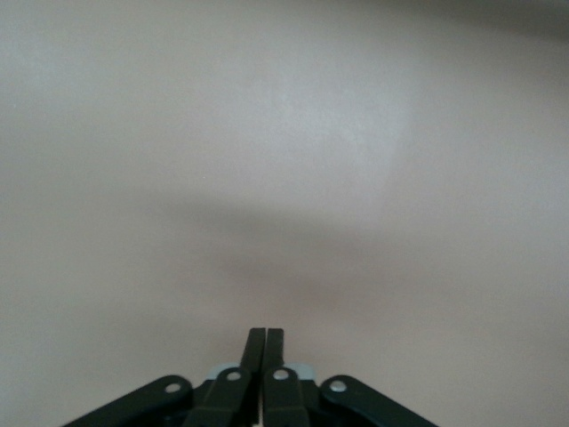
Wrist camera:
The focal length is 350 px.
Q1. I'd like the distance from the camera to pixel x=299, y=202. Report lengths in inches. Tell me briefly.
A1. In this image, the depth of pixel x=299, y=202 is roughly 15.8 in.

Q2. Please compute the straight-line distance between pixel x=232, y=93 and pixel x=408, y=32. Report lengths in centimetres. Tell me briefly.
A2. The Euclidean distance from pixel x=232, y=93 to pixel x=408, y=32 measures 20.4 cm.

